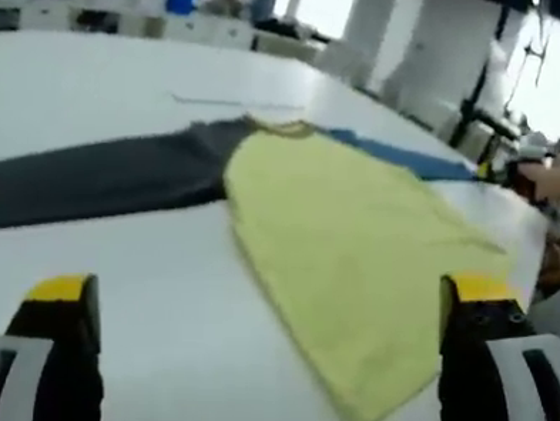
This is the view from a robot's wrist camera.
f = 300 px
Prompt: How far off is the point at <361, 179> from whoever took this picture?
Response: ~41.9 centimeters

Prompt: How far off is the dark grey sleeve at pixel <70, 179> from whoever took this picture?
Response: ~23.5 centimeters

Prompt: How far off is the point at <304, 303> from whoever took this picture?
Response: ~22.2 centimeters

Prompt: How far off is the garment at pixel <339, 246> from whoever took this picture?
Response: ~28.8 centimeters

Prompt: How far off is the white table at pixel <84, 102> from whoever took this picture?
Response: ~36.1 centimeters

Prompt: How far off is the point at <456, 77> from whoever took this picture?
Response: ~366.0 centimeters

